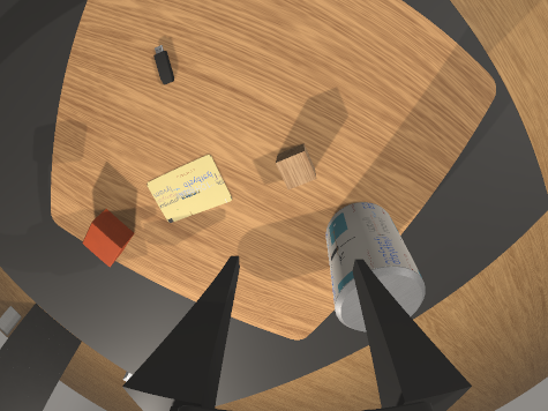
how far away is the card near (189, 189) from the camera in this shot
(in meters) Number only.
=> 0.284
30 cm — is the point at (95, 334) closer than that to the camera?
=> No.
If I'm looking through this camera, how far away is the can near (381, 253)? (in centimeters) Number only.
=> 19.4
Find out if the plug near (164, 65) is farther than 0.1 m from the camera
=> Yes.
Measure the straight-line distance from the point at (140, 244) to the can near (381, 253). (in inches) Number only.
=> 11.2
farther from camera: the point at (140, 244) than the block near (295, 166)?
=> Yes.
